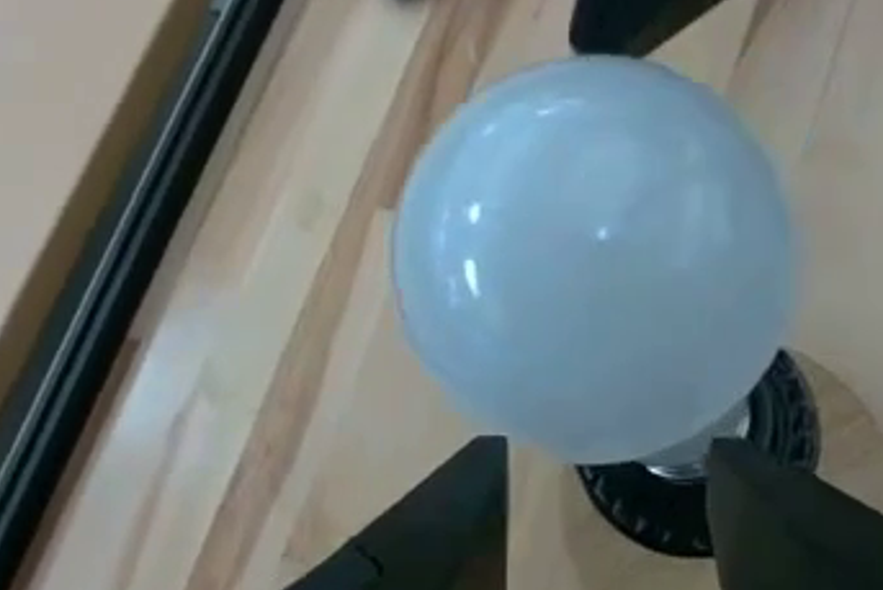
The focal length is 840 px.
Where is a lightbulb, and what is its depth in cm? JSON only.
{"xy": [593, 256], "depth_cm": 9.5}
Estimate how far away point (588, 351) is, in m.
0.10
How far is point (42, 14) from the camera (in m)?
0.58
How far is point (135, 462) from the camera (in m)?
0.46
